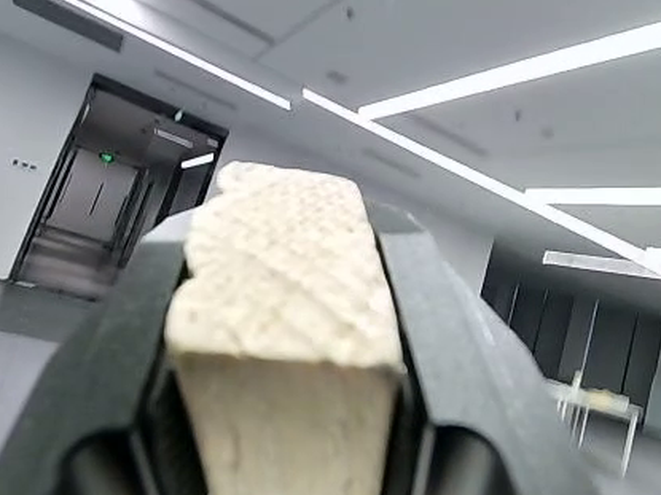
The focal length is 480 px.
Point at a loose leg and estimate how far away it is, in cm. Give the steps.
Position in the image: (274, 358)
Opposite edges: (172, 364), (402, 364)
Apparent span = 402 - 172 = 230 px
True span ≈ 2.9 cm
Depth = focal length × true span / apparent span = 480 × 2.9 / 230 = 6.1 cm
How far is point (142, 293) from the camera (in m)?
0.07
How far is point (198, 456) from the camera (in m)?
0.07
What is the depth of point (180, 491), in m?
0.07
